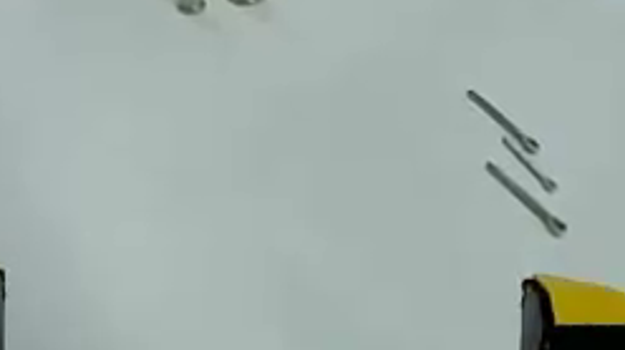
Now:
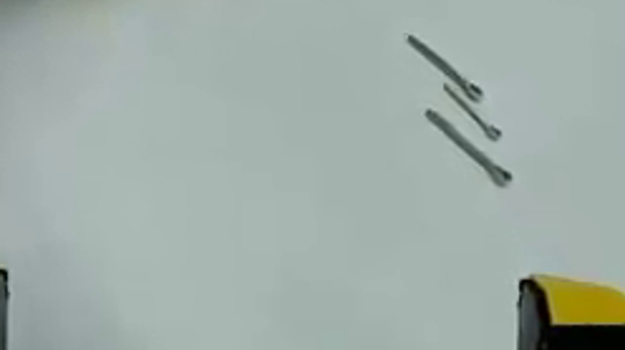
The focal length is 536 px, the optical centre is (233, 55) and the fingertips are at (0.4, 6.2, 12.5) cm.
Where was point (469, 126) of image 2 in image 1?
[526, 178]
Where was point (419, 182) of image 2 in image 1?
[478, 230]
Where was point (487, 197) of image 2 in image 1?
[539, 244]
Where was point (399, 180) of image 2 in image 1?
[459, 228]
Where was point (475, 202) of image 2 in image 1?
[520, 245]
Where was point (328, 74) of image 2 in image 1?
[391, 124]
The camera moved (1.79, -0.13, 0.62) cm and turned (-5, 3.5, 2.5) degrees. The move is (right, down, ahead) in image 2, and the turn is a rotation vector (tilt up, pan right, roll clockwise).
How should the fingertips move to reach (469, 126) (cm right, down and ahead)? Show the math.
Match in image 1: (526, 178)
Lens distortion: too large to triangulate
Estimated depth ≈ 23.9 cm
Right of the camera ≈ 11.4 cm
Down from the camera ≈ 3.4 cm
Offset = (right, down, depth) - fingertips = (11.4, 3.4, 23.9) - (0.4, 6.2, 12.5) = (11.0, -2.8, 11.4) cm
If I closed now, would that point be between the fingertips? no
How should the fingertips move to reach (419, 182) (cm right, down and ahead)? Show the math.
Match in image 1: (478, 230)
Lens distortion: too large to triangulate
Estimated depth ≈ 21.9 cm
Right of the camera ≈ 8.1 cm
Down from the camera ≈ 5.5 cm
Offset = (right, down, depth) - fingertips = (8.1, 5.5, 21.9) - (0.4, 6.2, 12.5) = (7.7, -0.7, 9.4) cm
If I closed now, would that point be between the fingertips? no
